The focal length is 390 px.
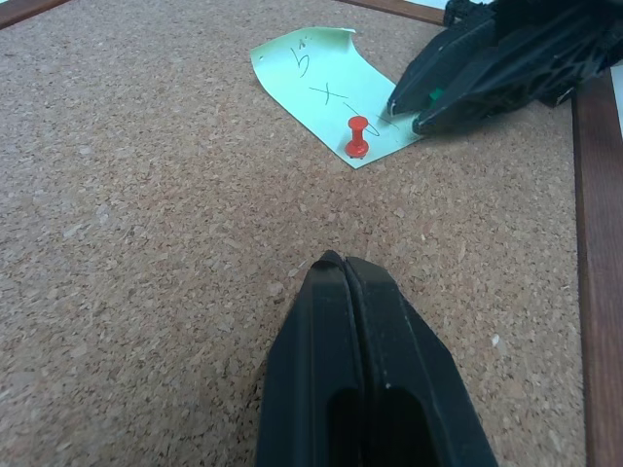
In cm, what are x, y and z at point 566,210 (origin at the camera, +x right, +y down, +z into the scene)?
(8.7, -0.9, 13.0)

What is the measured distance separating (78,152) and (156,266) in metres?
0.059

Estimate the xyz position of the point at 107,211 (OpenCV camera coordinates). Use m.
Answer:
(-0.062, -0.007, 0.115)

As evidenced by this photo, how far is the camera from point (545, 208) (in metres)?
0.130

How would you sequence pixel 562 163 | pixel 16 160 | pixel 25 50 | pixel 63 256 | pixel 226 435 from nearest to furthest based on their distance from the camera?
pixel 226 435, pixel 63 256, pixel 16 160, pixel 562 163, pixel 25 50

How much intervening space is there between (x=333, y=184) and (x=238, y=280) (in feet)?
0.157

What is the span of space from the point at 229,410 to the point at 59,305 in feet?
0.168

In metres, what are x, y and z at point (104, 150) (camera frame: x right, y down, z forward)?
(-0.072, -0.030, 0.132)

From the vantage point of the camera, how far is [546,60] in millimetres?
133

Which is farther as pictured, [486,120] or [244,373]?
[486,120]

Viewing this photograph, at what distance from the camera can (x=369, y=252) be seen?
4.43 inches

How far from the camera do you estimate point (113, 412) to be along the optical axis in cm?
8.1

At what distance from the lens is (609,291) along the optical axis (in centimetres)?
10.8

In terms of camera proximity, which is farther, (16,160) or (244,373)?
(16,160)

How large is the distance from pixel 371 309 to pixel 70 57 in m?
0.179

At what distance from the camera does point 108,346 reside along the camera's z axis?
0.295 ft

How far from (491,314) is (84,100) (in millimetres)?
164

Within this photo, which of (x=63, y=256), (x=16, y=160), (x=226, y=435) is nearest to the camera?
(x=226, y=435)

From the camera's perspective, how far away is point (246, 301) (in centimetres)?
10.0

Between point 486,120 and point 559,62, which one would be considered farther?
point 486,120

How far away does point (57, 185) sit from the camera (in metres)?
0.120

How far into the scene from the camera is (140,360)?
3.48 inches

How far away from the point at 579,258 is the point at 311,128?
0.100 m
